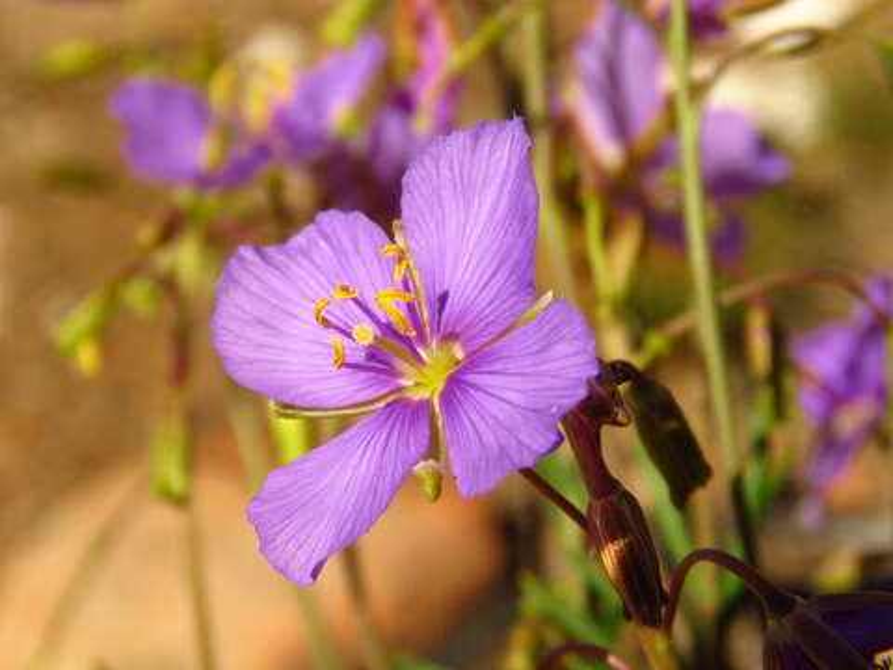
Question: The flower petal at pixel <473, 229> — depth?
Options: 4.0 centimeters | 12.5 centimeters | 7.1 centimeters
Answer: 12.5 centimeters

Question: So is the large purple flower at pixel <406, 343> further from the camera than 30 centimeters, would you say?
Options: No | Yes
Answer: No

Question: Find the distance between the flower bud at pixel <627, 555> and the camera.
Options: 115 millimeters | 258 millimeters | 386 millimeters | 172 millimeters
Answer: 115 millimeters

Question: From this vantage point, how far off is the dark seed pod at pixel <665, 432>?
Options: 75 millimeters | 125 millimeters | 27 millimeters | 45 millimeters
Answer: 125 millimeters

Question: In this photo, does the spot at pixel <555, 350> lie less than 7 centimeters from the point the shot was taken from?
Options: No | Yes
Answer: No

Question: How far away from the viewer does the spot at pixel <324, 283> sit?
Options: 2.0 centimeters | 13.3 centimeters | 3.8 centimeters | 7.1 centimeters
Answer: 13.3 centimeters

